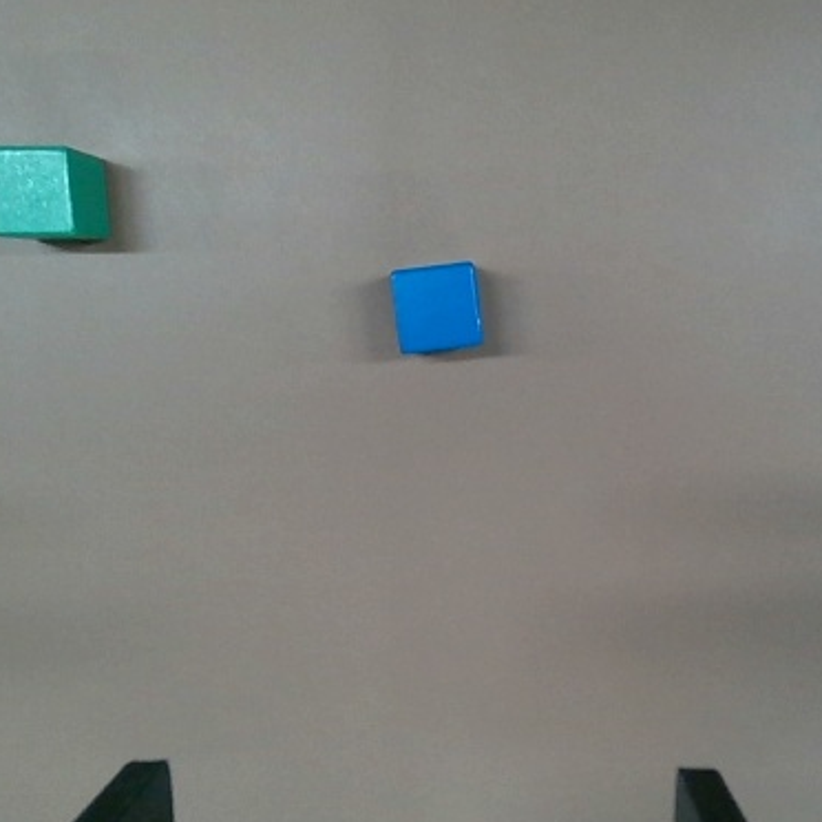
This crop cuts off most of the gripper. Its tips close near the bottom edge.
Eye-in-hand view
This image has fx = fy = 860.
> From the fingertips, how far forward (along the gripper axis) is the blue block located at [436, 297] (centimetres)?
36.4 cm
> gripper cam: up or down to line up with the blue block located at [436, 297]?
up
